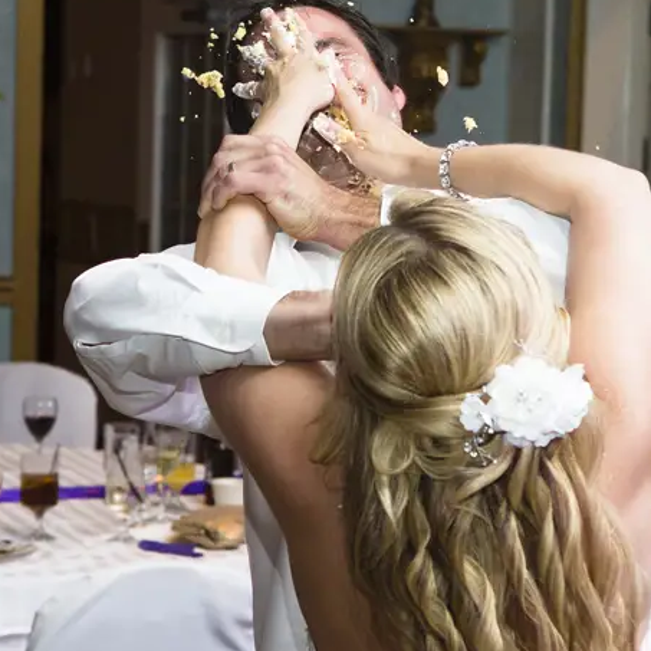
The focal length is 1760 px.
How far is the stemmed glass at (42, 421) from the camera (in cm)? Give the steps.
Opposite edges: (40, 396), (40, 446)
True size ≈ 10.7 cm
Apparent size = 446 - 396 = 50 px
Depth = focal length * true size / apparent size = 1760 * 10.7 / 50 = 376.6 cm
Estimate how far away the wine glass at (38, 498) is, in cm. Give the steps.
Opposite edges: (38, 446), (38, 540)
True size ≈ 18.0 cm
Apparent size = 540 - 446 = 94 px
Depth = focal length * true size / apparent size = 1760 * 18.0 / 94 = 337.0 cm
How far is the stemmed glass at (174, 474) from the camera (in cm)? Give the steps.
Opposite edges: (171, 429), (177, 506)
True size ≈ 16.0 cm
Apparent size = sqrt((177 - 171)^2 + (506 - 429)^2) = 77 px
Depth = focal length * true size / apparent size = 1760 * 16.0 / 77 = 365.7 cm
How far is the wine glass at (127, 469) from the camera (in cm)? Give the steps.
Opposite edges: (120, 423), (126, 527)
True size ≈ 21.6 cm
Apparent size = sqrt((126 - 120)^2 + (527 - 423)^2) = 104 px
Depth = focal length * true size / apparent size = 1760 * 21.6 / 104 = 365.5 cm
